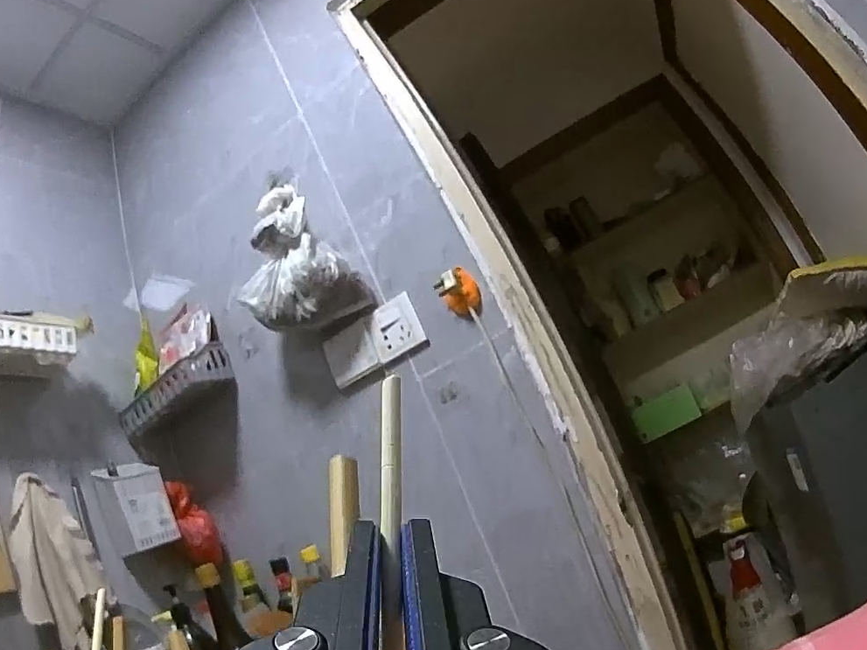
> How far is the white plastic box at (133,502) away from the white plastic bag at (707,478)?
1.768 m
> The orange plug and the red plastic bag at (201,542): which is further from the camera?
the red plastic bag
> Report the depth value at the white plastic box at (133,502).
0.879 m
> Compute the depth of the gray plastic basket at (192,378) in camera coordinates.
0.913 m
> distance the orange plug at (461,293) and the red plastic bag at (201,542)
0.650 m
